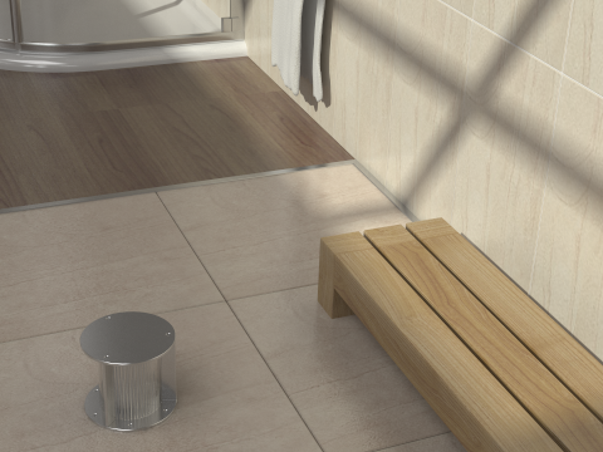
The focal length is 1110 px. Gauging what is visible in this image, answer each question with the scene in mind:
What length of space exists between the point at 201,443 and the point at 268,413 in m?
0.13

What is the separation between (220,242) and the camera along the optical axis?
234 centimetres

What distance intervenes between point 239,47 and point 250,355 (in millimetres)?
1577

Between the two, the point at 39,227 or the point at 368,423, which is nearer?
the point at 368,423

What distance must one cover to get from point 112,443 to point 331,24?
1.35 m

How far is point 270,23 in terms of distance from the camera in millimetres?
3142

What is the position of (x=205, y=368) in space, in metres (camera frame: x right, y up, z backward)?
(-0.17, -0.25, -1.95)

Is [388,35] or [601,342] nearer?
[601,342]

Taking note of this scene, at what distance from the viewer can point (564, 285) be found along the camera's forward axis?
196 centimetres

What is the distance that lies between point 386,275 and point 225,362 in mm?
321

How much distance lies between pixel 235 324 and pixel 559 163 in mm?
658

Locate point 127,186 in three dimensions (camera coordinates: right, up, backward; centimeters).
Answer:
(-40, 9, -256)

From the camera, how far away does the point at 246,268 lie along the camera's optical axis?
225cm

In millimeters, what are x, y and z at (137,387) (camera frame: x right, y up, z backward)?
(-259, -255, -1781)

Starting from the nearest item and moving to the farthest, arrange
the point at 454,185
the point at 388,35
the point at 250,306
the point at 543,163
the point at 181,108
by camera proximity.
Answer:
the point at 543,163 < the point at 250,306 < the point at 454,185 < the point at 388,35 < the point at 181,108

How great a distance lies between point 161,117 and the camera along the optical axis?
9.60 ft

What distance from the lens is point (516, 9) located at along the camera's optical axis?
6.47 feet

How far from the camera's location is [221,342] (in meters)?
2.02

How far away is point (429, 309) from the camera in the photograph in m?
1.88

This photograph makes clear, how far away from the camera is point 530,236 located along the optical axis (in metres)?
2.04

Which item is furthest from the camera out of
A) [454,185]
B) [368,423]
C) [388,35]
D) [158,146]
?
[158,146]

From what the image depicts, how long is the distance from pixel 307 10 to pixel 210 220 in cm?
69
